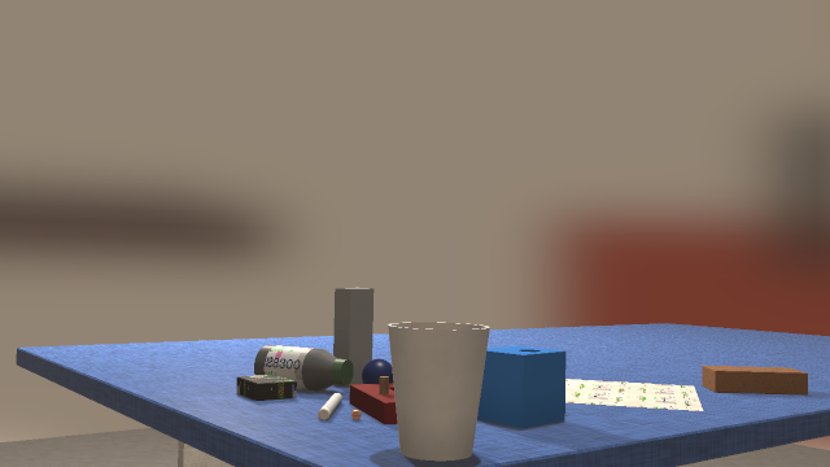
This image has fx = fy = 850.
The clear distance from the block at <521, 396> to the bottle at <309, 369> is 198 mm.
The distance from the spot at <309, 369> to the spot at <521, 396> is 291 mm.
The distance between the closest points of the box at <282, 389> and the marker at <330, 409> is 48 mm.
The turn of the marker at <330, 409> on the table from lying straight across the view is 88°.
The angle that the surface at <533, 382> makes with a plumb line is 0°.
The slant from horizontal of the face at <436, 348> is 83°.
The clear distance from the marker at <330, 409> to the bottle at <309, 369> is 37 mm.
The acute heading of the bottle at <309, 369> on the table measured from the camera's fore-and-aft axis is 63°.
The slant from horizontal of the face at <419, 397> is 83°.
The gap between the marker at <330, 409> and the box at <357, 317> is 96 mm.
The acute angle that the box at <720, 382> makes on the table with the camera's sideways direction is 2°.
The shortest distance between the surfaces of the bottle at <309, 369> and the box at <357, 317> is 20 mm.
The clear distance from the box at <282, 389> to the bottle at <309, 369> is 6 mm.
